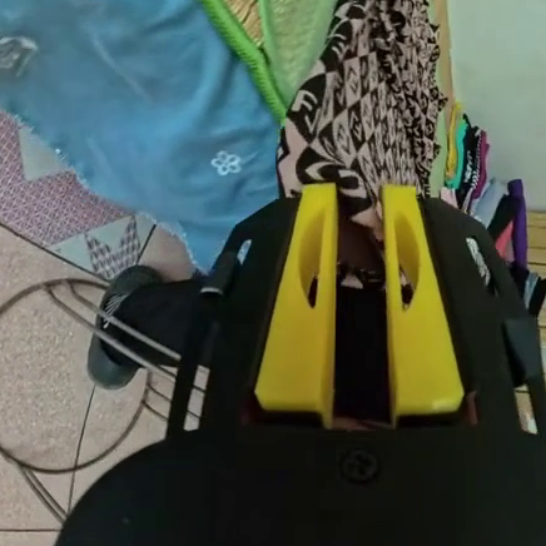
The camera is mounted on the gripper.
Operator: What's the z-distance of point column 254, row 78 from the camera (millimetres)?
Robot: 197
Operator: If you stretched a string from point column 455, row 80 straight to point column 254, row 78, how long would it be (millimetres)?
Robot: 1405
Operator: Is it the case that point column 512, row 252 is closer to the camera than point column 455, row 80? Reply YES or NO.
Robot: NO
Operator: Point column 303, row 23 is how far from the camera (millimetres)?
Robot: 231
Operator: Please verify whether the lens is less than 500mm from point column 82, row 277. Reply YES or NO.
Robot: NO
Operator: Can you tell how far point column 142, row 268 is from the camera (millimetres)?
Robot: 801
Operator: Could you tell me how far apart point column 303, row 23 and point column 82, row 277 really are (millimetres)?
Robot: 698
